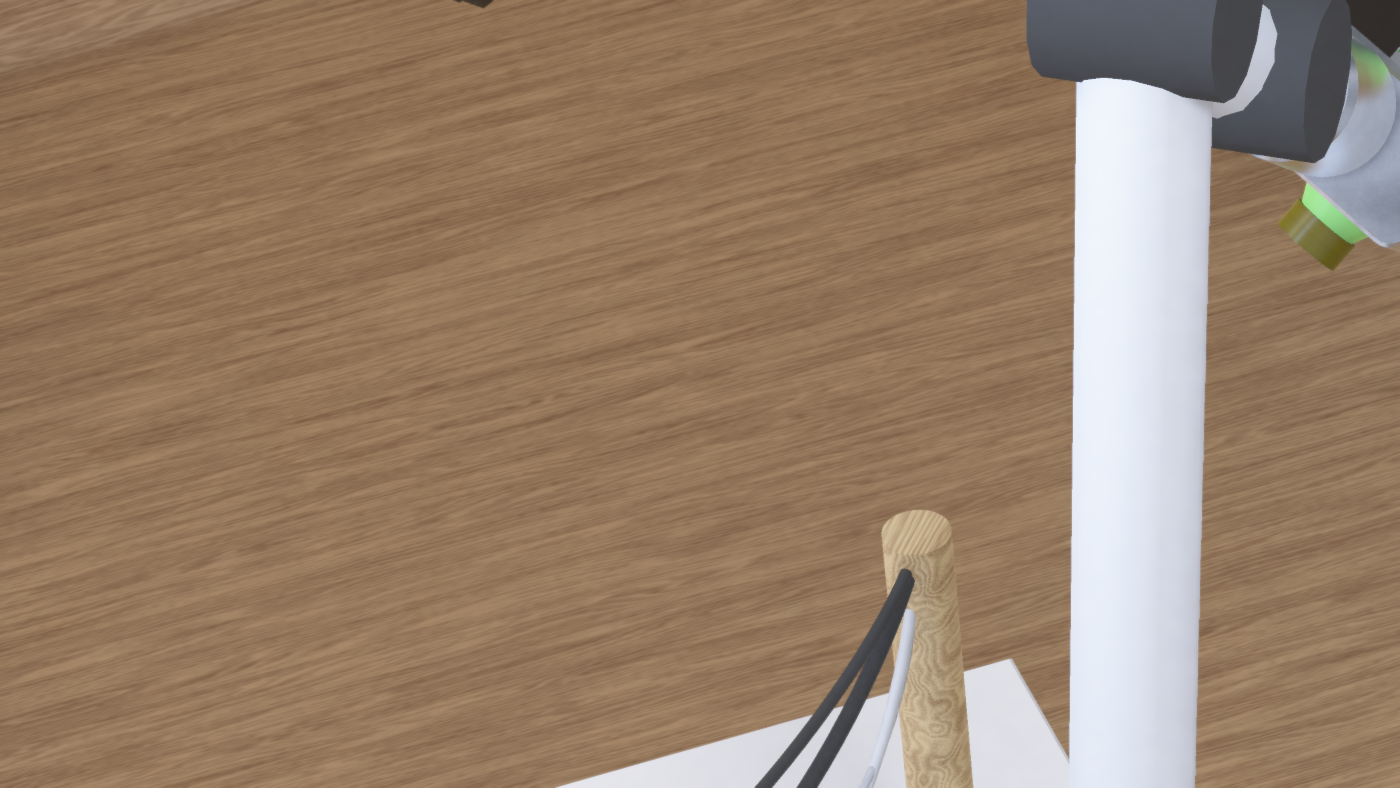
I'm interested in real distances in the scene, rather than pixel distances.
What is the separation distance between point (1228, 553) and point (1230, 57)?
2032mm

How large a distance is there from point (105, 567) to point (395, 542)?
224 mm

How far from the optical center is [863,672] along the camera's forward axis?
77.10 inches

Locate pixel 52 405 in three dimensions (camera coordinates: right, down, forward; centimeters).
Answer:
(-51.8, 0.9, 385.4)

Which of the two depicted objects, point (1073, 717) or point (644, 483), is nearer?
point (1073, 717)

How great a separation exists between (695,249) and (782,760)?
2073mm

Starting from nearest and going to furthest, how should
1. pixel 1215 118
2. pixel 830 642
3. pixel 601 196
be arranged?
pixel 1215 118, pixel 830 642, pixel 601 196

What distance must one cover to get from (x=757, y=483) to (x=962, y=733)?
1.65 m

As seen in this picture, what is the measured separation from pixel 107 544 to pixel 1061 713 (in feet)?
2.52

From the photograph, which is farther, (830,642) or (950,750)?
(830,642)

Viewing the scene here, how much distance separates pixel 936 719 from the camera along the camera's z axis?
2.03 m

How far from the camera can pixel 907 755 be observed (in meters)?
2.05

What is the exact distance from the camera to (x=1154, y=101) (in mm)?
1566

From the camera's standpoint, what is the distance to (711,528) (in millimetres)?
3651

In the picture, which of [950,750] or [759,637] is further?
[759,637]

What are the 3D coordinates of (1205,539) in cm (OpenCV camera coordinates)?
(37.6, 10.8, 358.4)

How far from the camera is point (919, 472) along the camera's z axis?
3680mm

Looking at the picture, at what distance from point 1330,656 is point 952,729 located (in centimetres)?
147.2

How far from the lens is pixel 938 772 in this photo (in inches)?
80.75

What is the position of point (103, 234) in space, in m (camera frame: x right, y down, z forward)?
(-0.500, -0.134, 4.035)

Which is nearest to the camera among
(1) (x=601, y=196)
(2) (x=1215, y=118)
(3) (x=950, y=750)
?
(2) (x=1215, y=118)

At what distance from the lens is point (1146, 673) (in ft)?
5.48

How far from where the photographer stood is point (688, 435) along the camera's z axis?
374.3cm
